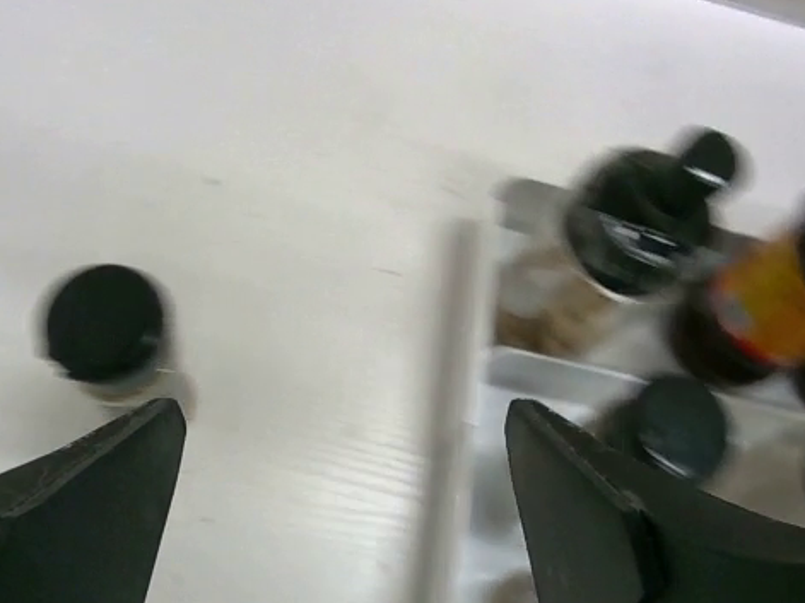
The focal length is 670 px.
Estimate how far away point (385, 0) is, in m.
0.42
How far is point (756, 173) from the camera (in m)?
0.42
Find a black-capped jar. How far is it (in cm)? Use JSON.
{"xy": [670, 426], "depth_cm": 22.5}
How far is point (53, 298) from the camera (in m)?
0.21
